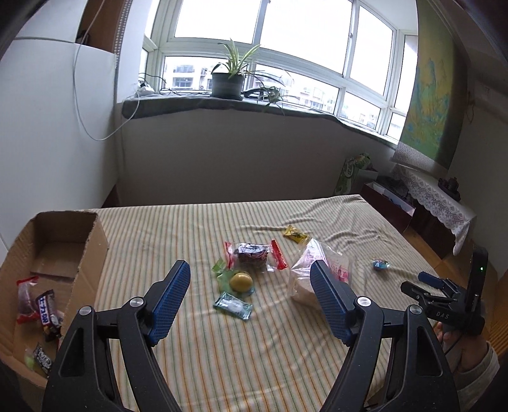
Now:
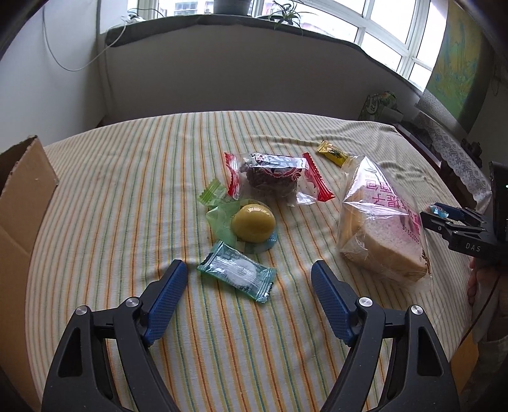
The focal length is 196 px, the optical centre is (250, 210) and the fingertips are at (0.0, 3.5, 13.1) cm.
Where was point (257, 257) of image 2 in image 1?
[243, 299]
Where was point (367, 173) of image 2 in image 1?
[309, 250]
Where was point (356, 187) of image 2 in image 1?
[301, 260]
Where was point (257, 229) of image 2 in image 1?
[243, 285]
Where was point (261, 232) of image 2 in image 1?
[245, 286]
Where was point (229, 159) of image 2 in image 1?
[227, 246]
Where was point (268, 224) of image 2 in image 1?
[249, 282]
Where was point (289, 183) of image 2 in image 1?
[260, 260]
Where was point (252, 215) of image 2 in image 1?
[241, 277]
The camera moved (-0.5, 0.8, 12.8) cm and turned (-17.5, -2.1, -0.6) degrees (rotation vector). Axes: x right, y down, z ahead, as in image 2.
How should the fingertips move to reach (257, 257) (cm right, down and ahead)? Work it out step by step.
Match in image 1: (243, 299)
Lens distortion: too large to triangulate
Estimated depth ≈ 12.6 cm
Right of the camera = (x - centre x) * depth / focal length = (257 - 250) * 12.6 / 196 = 0.5 cm
Down from the camera = (y - centre y) * depth / focal length = (257 - 210) * 12.6 / 196 = 3.0 cm
From the fingertips = (right, down, depth) - fingertips = (0.5, 3.0, 12.6) - (0.0, 3.5, 13.1) = (0.5, -0.5, -0.5) cm
Between the fingers? yes
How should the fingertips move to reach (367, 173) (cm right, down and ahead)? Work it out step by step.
Match in image 1: (309, 250)
Lens distortion: too large to triangulate
Estimated depth ≈ 14.9 cm
Right of the camera ≈ 10.4 cm
Down from the camera ≈ -3.3 cm
From the fingertips = (right, down, depth) - fingertips = (10.4, -3.3, 14.9) - (0.0, 3.5, 13.1) = (10.4, -6.8, 1.8) cm
Between the fingers? no
